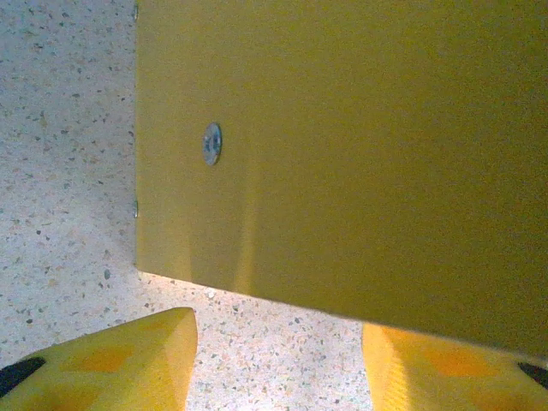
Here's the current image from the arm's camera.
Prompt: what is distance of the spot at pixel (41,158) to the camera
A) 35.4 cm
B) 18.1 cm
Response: B

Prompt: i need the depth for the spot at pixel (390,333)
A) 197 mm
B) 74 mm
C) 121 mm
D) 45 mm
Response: B

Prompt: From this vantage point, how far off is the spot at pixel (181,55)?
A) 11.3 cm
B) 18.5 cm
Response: A

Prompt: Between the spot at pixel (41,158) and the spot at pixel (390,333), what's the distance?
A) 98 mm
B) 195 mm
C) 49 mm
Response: B

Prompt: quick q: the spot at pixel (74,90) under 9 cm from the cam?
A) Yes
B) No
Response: B

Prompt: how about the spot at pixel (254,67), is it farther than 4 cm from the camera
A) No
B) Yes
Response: B

